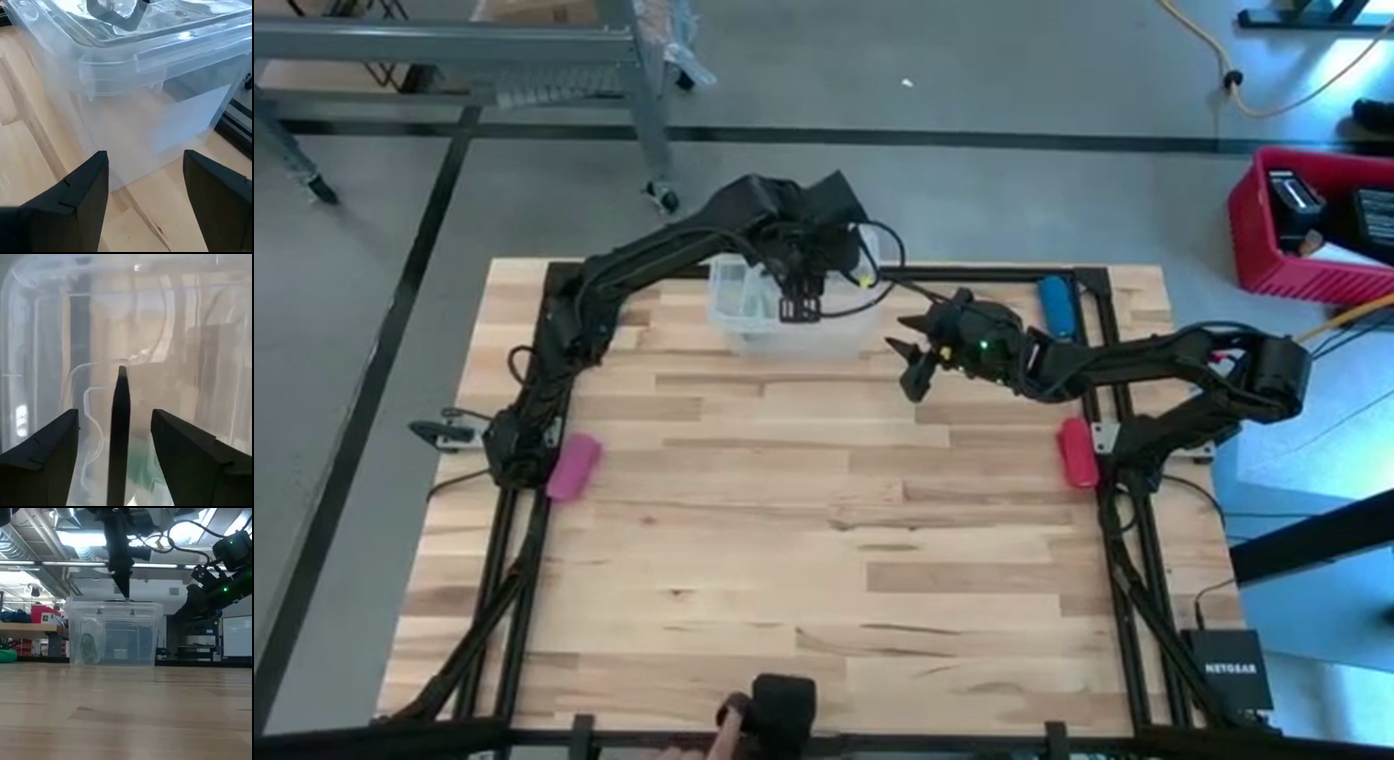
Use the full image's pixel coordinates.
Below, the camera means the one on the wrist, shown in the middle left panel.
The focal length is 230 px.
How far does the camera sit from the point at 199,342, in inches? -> About 11in
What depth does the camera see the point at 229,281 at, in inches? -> About 10in
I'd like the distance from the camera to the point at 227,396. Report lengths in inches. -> About 11in
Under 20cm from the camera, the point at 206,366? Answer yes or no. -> No
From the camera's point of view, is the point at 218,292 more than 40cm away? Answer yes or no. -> No
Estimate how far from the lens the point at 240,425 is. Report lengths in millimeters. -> About 274mm
